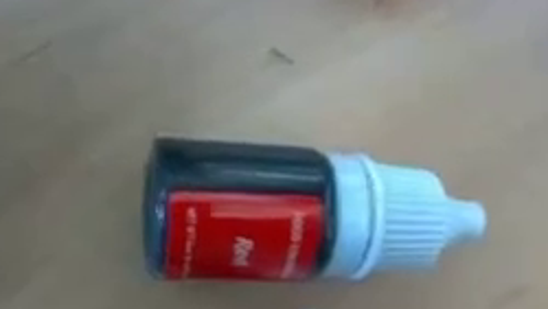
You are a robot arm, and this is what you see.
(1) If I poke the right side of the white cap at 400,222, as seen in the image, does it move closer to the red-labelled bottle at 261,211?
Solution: yes
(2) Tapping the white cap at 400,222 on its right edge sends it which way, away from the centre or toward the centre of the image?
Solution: toward the centre
